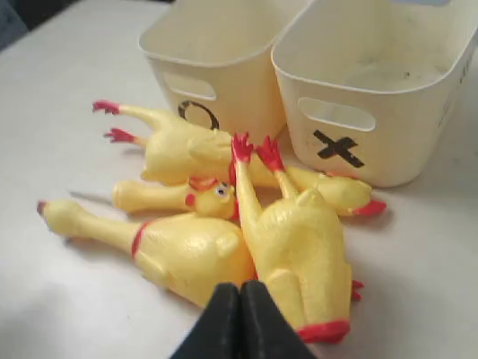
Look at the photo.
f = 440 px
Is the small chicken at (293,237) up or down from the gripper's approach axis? Go down.
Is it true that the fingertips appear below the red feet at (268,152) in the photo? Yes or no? Yes.
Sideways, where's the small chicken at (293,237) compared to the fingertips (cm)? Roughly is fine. About 5 centimetres right, I think.
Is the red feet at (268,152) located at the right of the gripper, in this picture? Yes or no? yes
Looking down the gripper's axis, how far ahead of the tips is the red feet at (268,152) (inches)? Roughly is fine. Approx. 15 inches.
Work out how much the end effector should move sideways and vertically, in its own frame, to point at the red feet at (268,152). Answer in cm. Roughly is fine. It's 4 centimetres right and 5 centimetres down.
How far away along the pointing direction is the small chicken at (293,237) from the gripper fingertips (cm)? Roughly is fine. 23 centimetres ahead.
